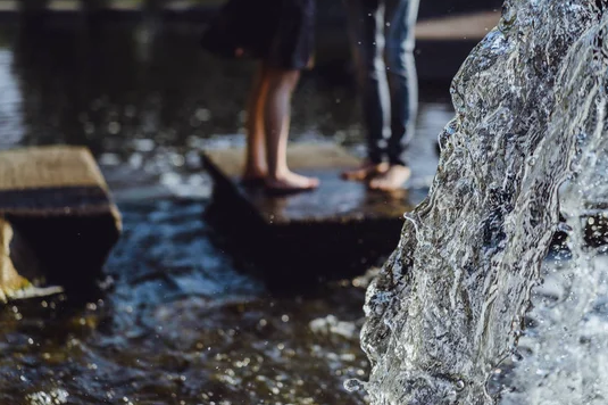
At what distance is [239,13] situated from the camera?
4.13m

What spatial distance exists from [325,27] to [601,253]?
11581 millimetres

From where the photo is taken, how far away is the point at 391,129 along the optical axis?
427 centimetres

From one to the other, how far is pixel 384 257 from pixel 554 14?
1447 mm

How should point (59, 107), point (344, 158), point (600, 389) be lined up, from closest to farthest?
1. point (600, 389)
2. point (344, 158)
3. point (59, 107)

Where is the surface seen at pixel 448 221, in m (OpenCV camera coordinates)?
(0.44, 0.06, 2.92)

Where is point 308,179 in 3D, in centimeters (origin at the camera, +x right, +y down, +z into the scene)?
(2, -10, 418)

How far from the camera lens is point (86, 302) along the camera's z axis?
11.5 ft

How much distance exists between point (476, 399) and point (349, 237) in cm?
142

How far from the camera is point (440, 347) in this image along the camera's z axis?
267cm

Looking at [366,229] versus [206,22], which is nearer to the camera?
[366,229]

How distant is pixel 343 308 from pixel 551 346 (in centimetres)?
86

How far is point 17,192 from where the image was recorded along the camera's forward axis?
12.0 ft

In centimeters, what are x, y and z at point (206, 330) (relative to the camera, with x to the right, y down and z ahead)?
(-33, 44, 331)

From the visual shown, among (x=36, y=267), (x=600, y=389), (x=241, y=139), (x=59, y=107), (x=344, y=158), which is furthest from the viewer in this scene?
(x=59, y=107)

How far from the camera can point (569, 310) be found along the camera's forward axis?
126 inches

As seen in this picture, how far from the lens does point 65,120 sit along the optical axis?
7.25 m

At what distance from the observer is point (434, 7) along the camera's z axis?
13.8 ft

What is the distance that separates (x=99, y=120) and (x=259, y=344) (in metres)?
4.42

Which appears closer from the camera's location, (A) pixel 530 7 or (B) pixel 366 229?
(A) pixel 530 7

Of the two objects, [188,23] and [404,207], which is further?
[188,23]

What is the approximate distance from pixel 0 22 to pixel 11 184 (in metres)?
12.6

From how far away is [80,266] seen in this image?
3.68 metres
